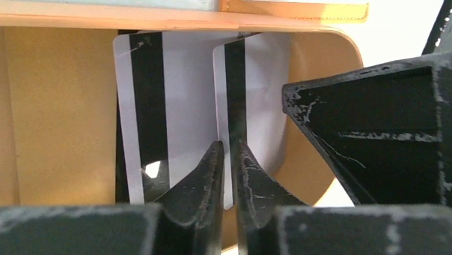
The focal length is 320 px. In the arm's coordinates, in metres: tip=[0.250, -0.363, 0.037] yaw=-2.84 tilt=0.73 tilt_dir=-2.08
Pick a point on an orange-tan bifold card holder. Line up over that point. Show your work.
Orange-tan bifold card holder: at (325, 13)
Going straight down, the gripper lands at: (209, 130)
Offset right in the picture ≈ 0.075 m
Offset up in the picture ≈ 0.053 m
Picture right, in the arm's axes = (cos(yaw), sin(yaw)) = (cos(-2.84), sin(-2.84)) = (-0.955, -0.297)
Picture up, in the arm's axes = (-sin(yaw), cos(yaw)) = (0.297, -0.955)
Move = offset right · picture right + offset up · picture up = 0.075 · (-0.955, -0.297) + 0.053 · (0.297, -0.955) = (-0.056, -0.073) m
Target = tip + move = (0.250, -0.363) + (-0.056, -0.073) = (0.194, -0.436) m
Length of the move = √((-0.056)² + (-0.073)²) = 0.092 m
Lined up before the move (within 0.02 m)? 0.092 ≥ 0.02, so no
